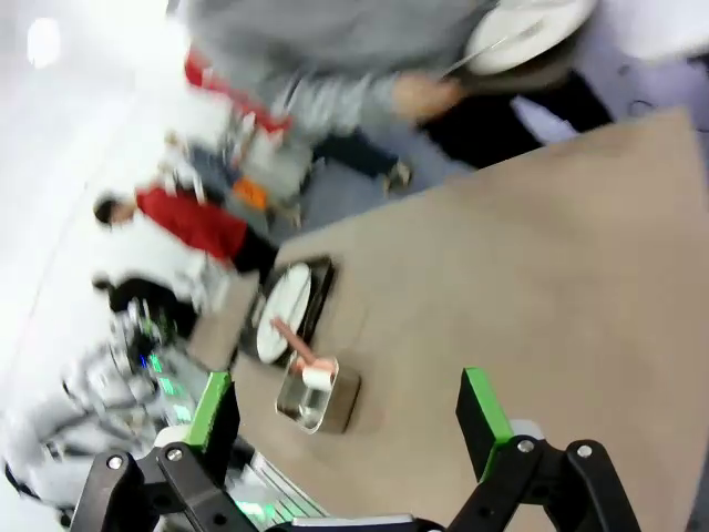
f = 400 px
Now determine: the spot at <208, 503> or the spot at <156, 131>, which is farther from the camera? spot at <156, 131>
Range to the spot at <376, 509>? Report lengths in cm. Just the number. 48.2
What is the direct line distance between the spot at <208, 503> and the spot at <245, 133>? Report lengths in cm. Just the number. 440.2
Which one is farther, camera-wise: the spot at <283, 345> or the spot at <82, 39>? spot at <82, 39>
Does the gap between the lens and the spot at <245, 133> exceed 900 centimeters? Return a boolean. false
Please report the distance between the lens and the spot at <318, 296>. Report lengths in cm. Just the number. 87.8
